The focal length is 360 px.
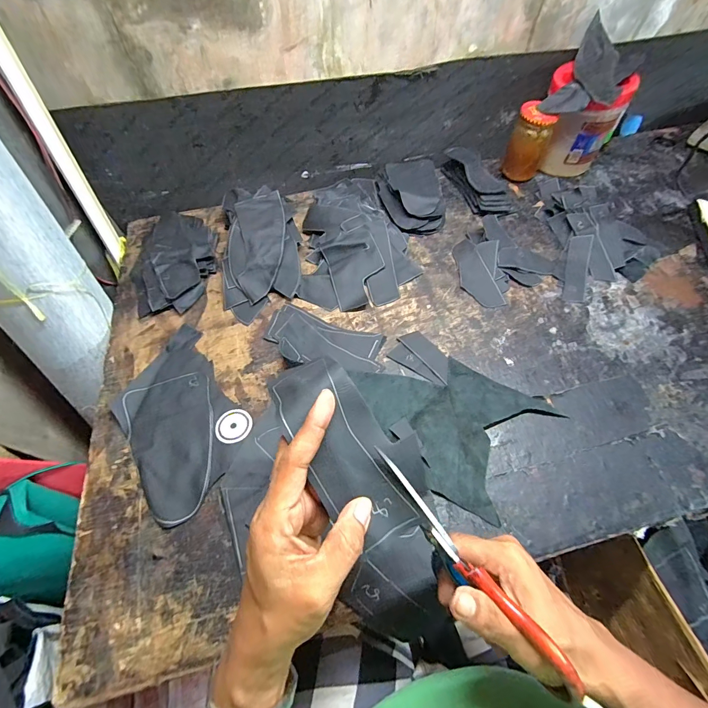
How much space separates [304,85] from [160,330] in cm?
43.5

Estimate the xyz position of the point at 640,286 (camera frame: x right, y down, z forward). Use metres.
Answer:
(0.416, -0.099, 0.506)

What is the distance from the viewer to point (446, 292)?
1.677 feet

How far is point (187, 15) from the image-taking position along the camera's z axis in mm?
464

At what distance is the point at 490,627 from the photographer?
21.1 centimetres

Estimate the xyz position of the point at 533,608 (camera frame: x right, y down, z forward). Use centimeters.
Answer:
(11.4, 16.1, 23.1)

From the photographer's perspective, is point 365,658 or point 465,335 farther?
point 465,335

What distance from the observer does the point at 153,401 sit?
17.11 inches

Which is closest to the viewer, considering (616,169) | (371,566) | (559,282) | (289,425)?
(289,425)

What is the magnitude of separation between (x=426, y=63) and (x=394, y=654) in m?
0.796

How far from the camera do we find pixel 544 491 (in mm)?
370

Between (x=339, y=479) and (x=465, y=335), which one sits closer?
(x=339, y=479)

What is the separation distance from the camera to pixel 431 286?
51.8cm

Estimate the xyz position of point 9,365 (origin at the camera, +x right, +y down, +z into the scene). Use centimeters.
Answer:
(-52.4, 1.7, 56.1)

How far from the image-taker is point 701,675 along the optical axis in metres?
0.384

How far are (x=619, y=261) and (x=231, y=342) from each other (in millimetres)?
568

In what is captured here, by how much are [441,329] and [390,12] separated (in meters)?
0.462

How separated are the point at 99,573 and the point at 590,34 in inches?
38.28

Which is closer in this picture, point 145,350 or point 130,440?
point 130,440

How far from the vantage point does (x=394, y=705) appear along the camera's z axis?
11.58 inches

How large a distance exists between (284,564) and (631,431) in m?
0.401

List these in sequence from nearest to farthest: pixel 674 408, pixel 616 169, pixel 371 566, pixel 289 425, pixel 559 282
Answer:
pixel 289 425
pixel 371 566
pixel 674 408
pixel 559 282
pixel 616 169

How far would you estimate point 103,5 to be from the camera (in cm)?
44.2
